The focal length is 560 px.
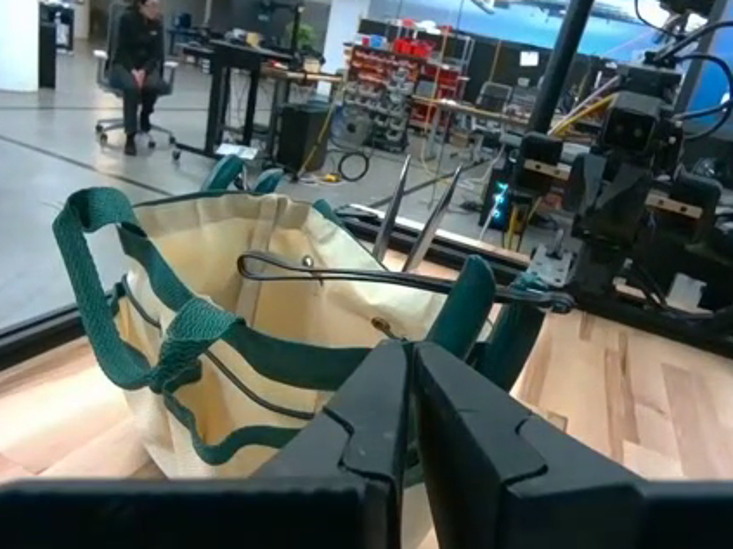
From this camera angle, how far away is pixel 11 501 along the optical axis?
0.035 meters

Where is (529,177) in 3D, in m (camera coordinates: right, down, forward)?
(0.171, -0.102, 0.591)

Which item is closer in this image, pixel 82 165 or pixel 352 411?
pixel 352 411

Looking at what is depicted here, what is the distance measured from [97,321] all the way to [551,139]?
1.580 feet

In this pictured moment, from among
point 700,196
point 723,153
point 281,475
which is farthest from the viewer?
point 723,153

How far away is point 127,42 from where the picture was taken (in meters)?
3.430

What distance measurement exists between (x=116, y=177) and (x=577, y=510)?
3381 millimetres

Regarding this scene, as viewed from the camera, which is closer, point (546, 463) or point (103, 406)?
point (546, 463)

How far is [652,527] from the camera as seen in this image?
0.119ft

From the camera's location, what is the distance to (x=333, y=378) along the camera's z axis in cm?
19.8

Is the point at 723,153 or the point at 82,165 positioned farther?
the point at 82,165

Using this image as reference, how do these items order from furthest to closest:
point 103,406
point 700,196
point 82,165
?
1. point 82,165
2. point 700,196
3. point 103,406

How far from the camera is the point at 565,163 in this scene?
0.587 meters

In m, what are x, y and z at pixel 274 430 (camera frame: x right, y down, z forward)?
(-0.036, 0.061, 0.218)

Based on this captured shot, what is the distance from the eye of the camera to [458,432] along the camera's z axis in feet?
0.248

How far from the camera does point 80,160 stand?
322.9cm

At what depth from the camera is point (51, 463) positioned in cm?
30.2

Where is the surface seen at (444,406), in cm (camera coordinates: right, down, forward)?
(1.1, 1.9, 8.2)

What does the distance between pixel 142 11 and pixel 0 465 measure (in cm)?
374.1

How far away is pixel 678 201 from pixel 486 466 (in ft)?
1.903

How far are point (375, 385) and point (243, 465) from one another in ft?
0.549

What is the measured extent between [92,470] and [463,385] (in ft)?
0.948

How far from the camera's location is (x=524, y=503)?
56 mm
